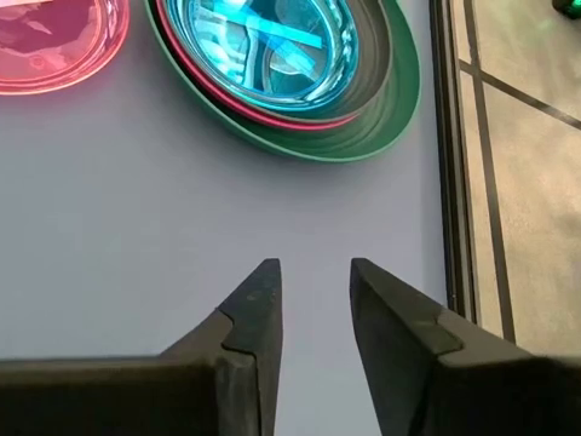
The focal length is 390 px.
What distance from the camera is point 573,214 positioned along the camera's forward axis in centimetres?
201.9

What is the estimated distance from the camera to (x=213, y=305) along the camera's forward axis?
267mm

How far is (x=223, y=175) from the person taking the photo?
0.298 meters

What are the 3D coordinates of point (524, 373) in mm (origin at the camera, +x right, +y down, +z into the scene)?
(25, 16, 42)

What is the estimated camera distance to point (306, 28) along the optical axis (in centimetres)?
34.1

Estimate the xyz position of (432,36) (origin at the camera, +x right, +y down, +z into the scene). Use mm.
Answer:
(163, -208, 459)

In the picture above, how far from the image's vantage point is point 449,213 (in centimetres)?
39.0

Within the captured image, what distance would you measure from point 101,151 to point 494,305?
5.377 ft

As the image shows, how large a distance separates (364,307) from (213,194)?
216 millimetres

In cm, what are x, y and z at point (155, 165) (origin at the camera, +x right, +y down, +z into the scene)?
(-9.6, -3.7, 27.5)

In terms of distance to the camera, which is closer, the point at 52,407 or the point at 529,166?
the point at 52,407

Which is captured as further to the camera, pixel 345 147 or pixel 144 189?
pixel 345 147

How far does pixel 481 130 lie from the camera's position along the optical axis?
6.130 feet

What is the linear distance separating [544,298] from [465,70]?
110.6 centimetres

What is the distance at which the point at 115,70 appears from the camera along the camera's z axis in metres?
0.280

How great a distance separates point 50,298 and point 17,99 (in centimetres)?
13.0

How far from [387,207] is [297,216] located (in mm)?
97

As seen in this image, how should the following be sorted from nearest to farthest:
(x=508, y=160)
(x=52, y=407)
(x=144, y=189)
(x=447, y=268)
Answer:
(x=52, y=407)
(x=144, y=189)
(x=447, y=268)
(x=508, y=160)

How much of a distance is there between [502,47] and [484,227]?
1.143m

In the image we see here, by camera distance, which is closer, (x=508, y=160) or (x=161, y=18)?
(x=161, y=18)

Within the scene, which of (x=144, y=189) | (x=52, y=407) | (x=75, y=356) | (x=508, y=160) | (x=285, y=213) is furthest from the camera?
(x=508, y=160)

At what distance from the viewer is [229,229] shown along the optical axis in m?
0.288

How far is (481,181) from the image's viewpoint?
1.754 m
